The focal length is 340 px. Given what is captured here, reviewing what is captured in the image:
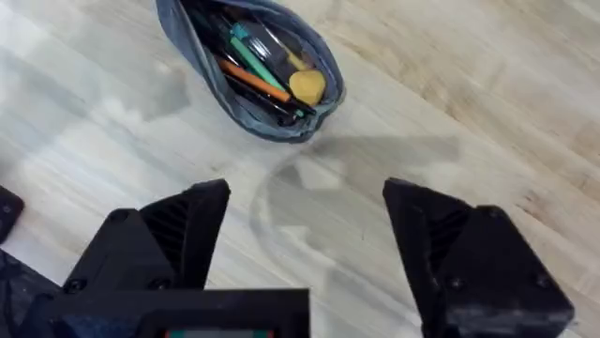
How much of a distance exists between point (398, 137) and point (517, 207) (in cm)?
16.8

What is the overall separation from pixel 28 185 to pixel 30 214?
3.8cm

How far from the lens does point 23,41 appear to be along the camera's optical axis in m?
0.420

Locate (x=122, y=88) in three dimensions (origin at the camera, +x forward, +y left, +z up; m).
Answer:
(0.421, 0.223, 0.092)

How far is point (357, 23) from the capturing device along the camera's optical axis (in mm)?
406

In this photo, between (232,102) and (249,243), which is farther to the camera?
(249,243)

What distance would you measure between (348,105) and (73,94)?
1.112 feet

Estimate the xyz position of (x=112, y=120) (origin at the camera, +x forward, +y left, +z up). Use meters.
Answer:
(0.425, 0.238, 0.054)

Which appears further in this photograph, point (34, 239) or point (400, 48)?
point (34, 239)

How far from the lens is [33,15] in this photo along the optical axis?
417 millimetres

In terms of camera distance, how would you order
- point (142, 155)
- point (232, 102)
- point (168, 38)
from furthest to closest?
point (142, 155), point (168, 38), point (232, 102)

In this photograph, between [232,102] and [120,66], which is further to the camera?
[120,66]

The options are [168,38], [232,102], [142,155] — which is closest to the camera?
[232,102]

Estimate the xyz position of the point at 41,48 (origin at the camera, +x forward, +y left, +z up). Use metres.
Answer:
(0.420, 0.322, 0.142)

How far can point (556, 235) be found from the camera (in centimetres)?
41.8

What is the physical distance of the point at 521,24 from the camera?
40.0cm

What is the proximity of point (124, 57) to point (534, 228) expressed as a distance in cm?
54.3

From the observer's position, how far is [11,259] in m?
0.447

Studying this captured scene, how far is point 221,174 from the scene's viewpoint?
42.6 centimetres

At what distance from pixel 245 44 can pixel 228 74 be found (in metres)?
0.038

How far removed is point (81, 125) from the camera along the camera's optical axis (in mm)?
426

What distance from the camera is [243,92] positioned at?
1.261 feet

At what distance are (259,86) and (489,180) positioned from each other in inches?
11.67
